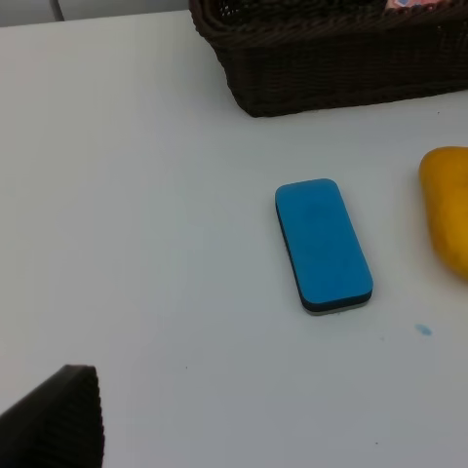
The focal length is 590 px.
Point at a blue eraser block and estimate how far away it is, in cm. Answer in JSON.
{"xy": [323, 245], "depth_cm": 41.7}
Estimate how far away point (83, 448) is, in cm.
10.4
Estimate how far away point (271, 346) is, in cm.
39.0
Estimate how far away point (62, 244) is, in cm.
44.7
